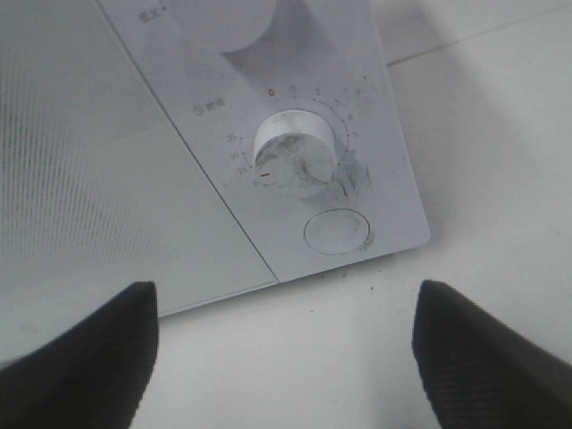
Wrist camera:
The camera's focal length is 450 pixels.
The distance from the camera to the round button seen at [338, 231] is 24.3 cm.
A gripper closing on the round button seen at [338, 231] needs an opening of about 3.5 cm.
